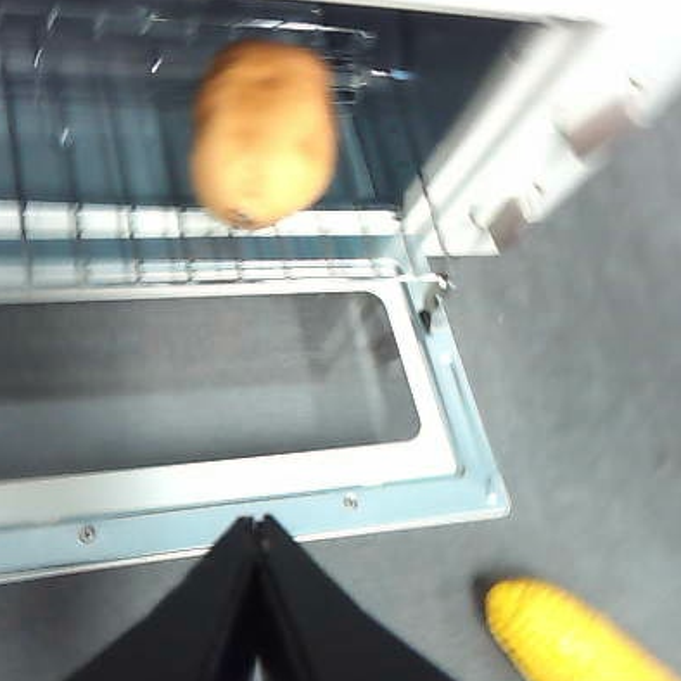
What gripper opening do I need for the potato at (267, 128) in centimeters? Format: JSON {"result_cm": 6.3}
